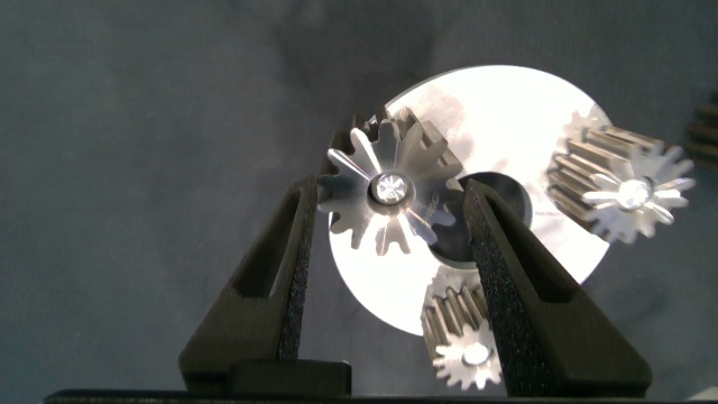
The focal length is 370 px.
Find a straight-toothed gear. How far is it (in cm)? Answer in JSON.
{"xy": [387, 189], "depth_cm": 12.2}
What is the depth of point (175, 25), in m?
0.134
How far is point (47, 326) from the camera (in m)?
0.183
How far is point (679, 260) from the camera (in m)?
0.192
